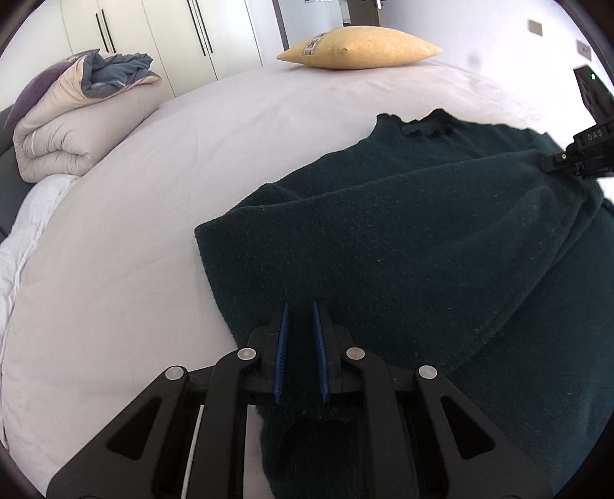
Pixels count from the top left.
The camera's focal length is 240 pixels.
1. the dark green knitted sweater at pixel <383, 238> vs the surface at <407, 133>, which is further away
surface at <407, 133>
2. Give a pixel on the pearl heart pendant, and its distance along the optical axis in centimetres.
no pearl heart pendant in view
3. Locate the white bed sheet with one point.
<134, 230>
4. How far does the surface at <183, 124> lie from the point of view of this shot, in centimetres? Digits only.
48.4
